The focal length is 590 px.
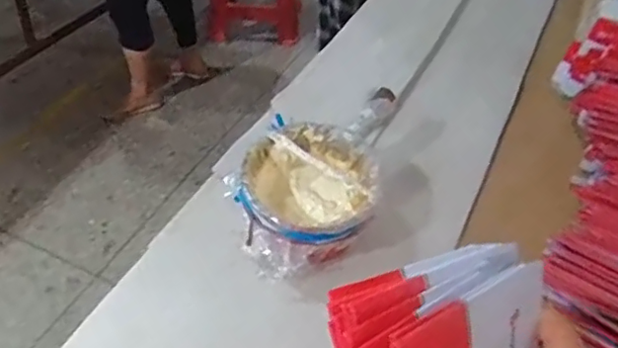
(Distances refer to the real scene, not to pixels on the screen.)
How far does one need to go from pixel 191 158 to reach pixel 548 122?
118.0 cm

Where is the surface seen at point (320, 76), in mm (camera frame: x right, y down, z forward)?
(20, -171, 1026)

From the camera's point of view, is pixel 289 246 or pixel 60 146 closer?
pixel 289 246

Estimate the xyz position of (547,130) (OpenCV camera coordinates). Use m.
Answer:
(0.474, -0.087, 1.163)

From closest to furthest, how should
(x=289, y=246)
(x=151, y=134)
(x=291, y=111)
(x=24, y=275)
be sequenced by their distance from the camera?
(x=289, y=246)
(x=291, y=111)
(x=24, y=275)
(x=151, y=134)

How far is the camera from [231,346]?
71.9cm

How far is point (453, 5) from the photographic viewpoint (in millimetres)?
1308

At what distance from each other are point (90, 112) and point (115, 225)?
531 millimetres

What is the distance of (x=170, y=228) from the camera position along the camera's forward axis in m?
0.79

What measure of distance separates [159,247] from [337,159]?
0.28 meters

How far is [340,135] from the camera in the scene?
83.9 centimetres

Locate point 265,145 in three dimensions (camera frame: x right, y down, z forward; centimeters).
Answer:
(-6.0, -3.9, 80.4)

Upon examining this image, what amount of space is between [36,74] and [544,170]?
5.309 ft

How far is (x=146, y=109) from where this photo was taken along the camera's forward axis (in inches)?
80.05

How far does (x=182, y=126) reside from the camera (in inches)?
79.69

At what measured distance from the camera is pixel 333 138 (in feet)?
2.73

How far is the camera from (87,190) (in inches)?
69.82

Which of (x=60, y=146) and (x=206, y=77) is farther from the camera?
(x=206, y=77)

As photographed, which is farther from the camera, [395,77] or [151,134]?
[151,134]

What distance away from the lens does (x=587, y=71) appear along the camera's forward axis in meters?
1.00

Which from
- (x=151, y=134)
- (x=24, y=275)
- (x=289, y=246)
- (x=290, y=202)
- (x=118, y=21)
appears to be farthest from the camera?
(x=151, y=134)

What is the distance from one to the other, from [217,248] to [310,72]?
0.40 metres

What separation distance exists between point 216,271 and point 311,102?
0.40 metres
